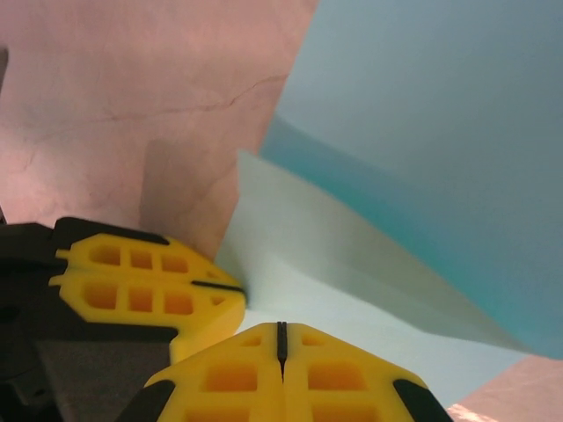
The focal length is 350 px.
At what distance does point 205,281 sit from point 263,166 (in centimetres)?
4.8

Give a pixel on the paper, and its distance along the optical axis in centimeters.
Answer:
[352,264], 11.0 centimeters

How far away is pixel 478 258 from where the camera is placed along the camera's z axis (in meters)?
0.091

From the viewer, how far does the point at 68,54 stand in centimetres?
14.2

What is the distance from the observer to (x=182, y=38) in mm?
112

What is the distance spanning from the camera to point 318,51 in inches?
3.65

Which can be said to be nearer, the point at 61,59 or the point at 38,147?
the point at 61,59

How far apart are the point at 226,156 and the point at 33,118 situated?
0.118 m

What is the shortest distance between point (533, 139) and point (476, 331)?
5.5cm

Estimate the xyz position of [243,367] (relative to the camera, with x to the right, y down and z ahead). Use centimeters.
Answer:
(-0.7, 3.2, 7.0)

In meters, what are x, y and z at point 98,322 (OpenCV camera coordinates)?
(-0.049, 0.030, 0.095)

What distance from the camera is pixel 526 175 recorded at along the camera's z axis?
0.261 feet

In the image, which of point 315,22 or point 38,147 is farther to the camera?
point 38,147

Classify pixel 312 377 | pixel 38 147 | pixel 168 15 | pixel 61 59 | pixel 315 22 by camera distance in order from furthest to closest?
pixel 38 147
pixel 61 59
pixel 168 15
pixel 315 22
pixel 312 377

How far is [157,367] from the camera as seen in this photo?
0.339 ft

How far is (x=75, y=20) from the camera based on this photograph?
0.437 ft

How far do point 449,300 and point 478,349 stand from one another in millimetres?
17

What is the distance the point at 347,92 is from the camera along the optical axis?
0.305 ft
